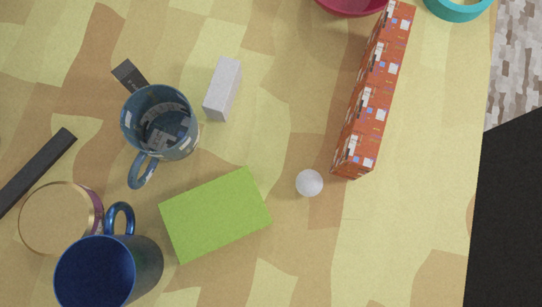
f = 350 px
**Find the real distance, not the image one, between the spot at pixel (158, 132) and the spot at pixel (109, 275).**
18.0 centimetres

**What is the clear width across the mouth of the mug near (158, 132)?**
7.5 centimetres

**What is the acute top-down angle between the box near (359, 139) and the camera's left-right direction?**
72°

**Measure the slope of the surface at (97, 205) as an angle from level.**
90°

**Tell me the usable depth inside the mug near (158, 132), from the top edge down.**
7.1 centimetres

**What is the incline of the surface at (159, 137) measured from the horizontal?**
0°

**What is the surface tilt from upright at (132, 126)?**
3°

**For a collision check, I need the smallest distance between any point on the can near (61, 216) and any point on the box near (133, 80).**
12.4 centimetres

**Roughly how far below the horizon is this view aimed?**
78°

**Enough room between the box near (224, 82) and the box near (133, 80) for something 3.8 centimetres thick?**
yes

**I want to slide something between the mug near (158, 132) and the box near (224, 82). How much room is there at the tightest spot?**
1.1 centimetres

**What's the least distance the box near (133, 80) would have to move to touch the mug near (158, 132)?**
2.4 centimetres

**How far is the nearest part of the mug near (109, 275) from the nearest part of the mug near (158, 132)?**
1.5 centimetres

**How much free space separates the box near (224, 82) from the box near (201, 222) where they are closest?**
6.8 centimetres

